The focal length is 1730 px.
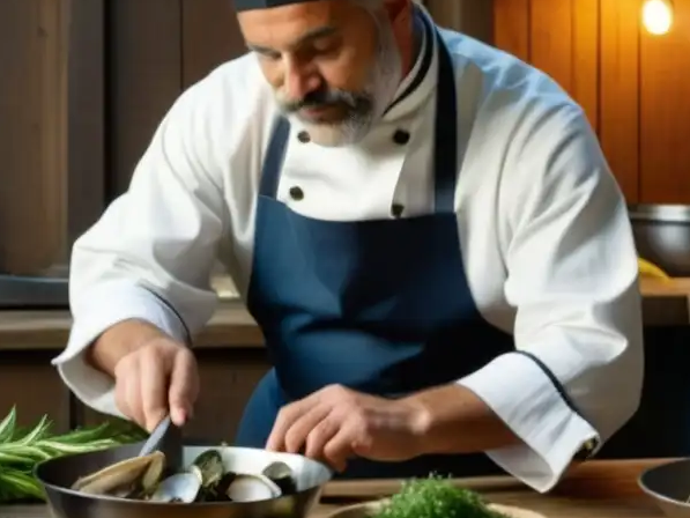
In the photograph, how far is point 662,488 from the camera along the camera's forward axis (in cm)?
226

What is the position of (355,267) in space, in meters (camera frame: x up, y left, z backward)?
(-0.01, -0.02, -2.81)

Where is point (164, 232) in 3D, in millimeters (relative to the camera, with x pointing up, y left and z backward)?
(43, 295, -2819)

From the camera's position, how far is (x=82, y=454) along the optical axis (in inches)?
84.6

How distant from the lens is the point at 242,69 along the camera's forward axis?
2919 mm

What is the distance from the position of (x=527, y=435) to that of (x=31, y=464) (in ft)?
2.28

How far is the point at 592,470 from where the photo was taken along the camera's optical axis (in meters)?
2.65

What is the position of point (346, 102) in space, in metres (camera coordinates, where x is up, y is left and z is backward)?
(0.23, 0.00, -2.53)

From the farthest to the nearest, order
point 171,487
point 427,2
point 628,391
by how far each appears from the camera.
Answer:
point 427,2 > point 628,391 > point 171,487

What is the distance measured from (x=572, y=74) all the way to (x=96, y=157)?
4.87 ft

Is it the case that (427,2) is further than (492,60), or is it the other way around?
(427,2)

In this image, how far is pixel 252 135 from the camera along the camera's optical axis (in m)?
2.86

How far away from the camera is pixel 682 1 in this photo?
5.37m

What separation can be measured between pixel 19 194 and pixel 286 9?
2577 millimetres

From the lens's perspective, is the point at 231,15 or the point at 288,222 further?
the point at 231,15

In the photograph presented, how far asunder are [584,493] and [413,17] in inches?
32.2

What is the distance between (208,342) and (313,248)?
1.41 m

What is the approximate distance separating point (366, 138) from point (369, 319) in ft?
1.00

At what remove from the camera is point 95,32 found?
480 cm

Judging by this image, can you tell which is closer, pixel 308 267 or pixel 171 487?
pixel 171 487

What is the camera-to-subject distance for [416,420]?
7.41 ft

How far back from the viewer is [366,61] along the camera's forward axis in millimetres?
2537

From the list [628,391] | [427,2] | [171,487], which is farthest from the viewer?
[427,2]
